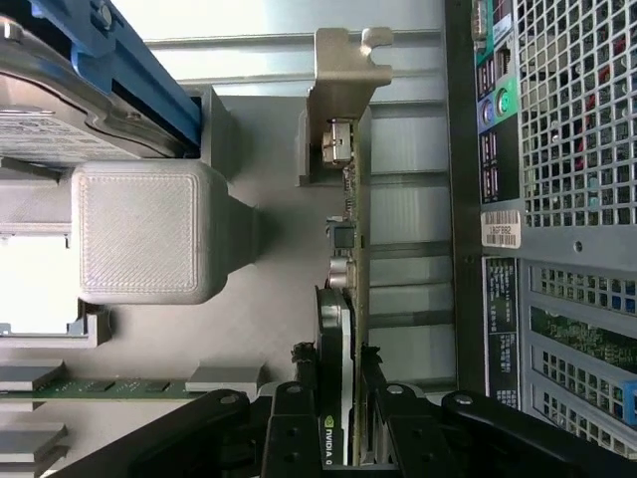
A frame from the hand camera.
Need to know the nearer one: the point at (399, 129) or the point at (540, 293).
The point at (540, 293)
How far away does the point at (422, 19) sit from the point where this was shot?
Approx. 21.9 cm
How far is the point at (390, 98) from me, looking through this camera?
Approx. 22.2 cm
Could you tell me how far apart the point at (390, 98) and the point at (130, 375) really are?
Approx. 21.3 cm
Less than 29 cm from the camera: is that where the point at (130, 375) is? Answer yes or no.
Yes
